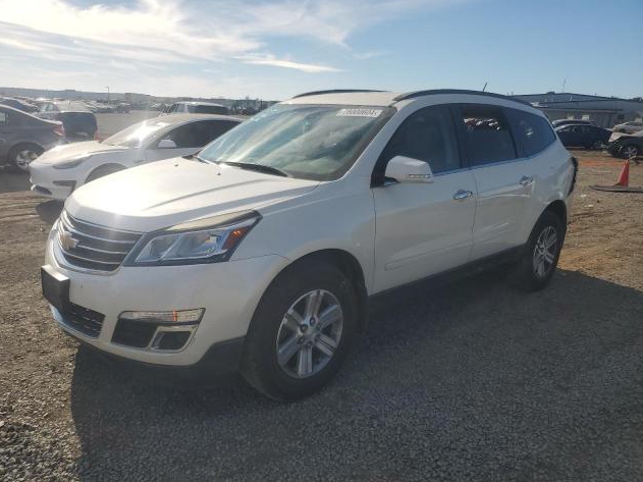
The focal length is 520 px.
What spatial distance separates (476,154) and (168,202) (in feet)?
8.26

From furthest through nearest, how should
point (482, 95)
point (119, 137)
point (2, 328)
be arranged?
point (119, 137) → point (482, 95) → point (2, 328)

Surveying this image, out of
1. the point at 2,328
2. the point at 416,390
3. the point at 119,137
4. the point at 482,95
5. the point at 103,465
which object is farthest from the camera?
the point at 119,137

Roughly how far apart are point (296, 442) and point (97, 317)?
48.3 inches

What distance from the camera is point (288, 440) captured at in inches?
108

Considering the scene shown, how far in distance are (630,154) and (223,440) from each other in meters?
25.4

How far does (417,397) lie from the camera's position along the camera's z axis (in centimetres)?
318

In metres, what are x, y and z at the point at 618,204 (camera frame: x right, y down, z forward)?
(5.86, -0.73, 10.34)

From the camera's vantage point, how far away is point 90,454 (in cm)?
256

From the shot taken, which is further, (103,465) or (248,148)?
(248,148)

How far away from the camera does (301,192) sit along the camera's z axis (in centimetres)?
306

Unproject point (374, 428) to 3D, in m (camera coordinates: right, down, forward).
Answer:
(0.29, 1.02, 2.86)

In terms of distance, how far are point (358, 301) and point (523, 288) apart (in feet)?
8.17

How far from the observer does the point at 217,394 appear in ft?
10.3

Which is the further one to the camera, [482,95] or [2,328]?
[482,95]

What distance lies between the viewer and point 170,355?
2.66m

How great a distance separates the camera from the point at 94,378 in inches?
128

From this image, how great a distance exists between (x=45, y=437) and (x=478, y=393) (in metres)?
2.46

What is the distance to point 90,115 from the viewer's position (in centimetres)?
2038

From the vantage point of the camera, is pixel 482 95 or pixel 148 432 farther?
pixel 482 95

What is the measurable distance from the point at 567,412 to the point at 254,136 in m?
2.93

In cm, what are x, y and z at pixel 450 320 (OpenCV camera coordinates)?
(109, 67, 442)

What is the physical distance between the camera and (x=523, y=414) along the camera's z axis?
306 cm
